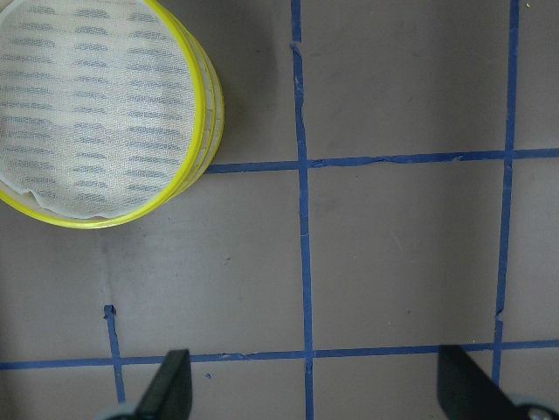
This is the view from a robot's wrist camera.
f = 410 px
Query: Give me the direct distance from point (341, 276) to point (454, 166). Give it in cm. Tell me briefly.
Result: Measured point to point, point (341, 276) and point (454, 166) are 18.3 cm apart.
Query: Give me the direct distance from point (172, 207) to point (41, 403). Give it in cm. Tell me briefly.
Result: Measured point to point, point (172, 207) and point (41, 403) are 32.5 cm apart.
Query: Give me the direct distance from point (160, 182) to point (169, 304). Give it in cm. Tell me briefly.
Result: Measured point to point, point (160, 182) and point (169, 304) are 18.9 cm apart.
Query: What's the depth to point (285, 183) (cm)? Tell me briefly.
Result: Point (285, 183) lies at roughly 47.2 cm from the camera.
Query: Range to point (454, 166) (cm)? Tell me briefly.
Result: Point (454, 166) appears at a camera distance of 46.6 cm.
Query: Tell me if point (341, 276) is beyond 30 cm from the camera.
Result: yes
